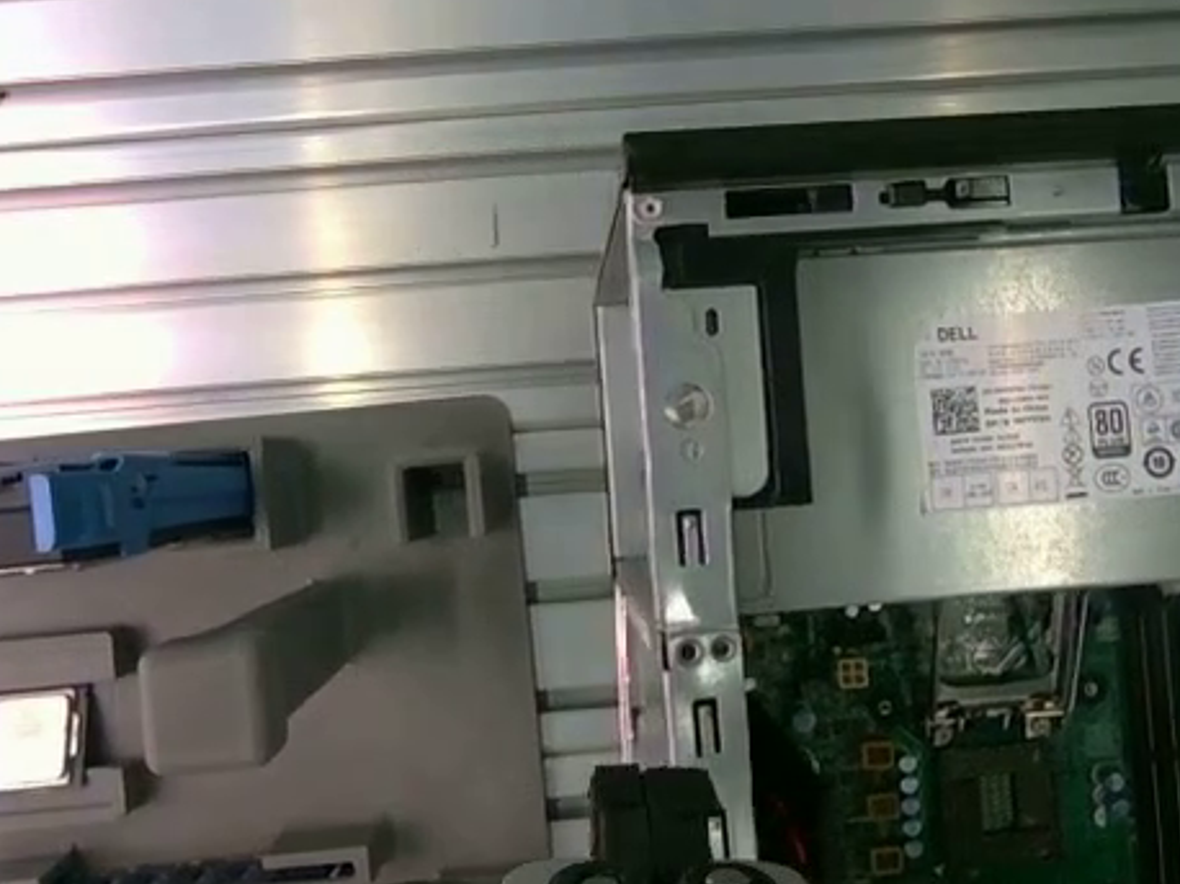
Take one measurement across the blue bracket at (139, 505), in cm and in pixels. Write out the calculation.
Real span ≈ 2.4 cm
Endpoints: (138, 456), (141, 553)
Span in pixels = sqrt((141 - 138)^2 + (553 - 456)^2) = 97 px
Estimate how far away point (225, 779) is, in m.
0.362
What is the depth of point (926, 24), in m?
0.389
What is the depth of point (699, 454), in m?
0.207
